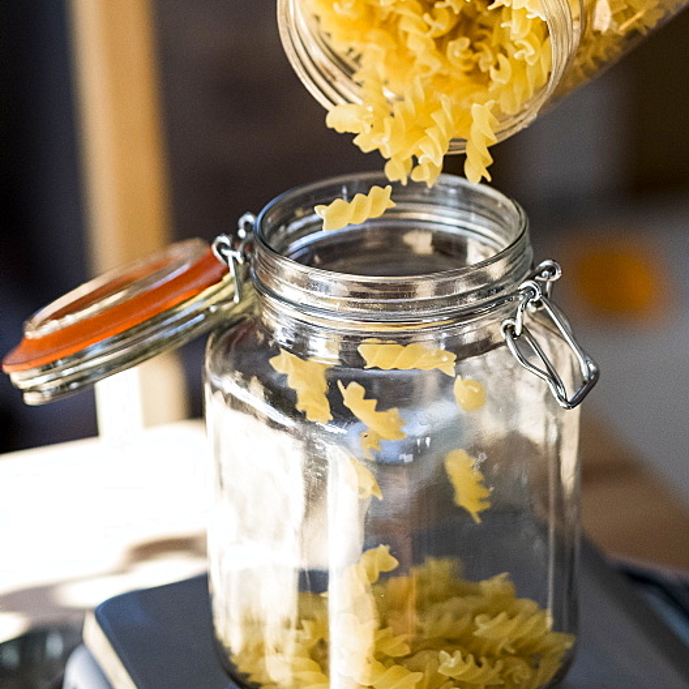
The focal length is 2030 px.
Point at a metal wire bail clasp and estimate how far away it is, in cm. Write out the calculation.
Location: (529, 342)
Edge pixels: (527, 278), (572, 407)
Apparent size = sqrt((572 - 527)**2 + (407 - 278)**2) = 137 px
Actual size ~ 4.6 cm
Distance = focal length * actual size / apparent size = 2030 * 4.6 / 137 = 68.2 cm
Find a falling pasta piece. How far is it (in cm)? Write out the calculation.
Location: (406, 356)
Edge pixels: (358, 349), (454, 362)
Apparent size = sqrt((454 - 358)**2 + (362 - 349)**2) = 97 px
Actual size ~ 3.2 cm
Distance = focal length * actual size / apparent size = 2030 * 3.2 / 97 = 67.0 cm
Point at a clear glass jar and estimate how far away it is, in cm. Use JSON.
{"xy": [397, 470], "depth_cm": 67.1}
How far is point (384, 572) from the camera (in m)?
0.673
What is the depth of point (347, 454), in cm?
67.1
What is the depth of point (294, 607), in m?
0.692
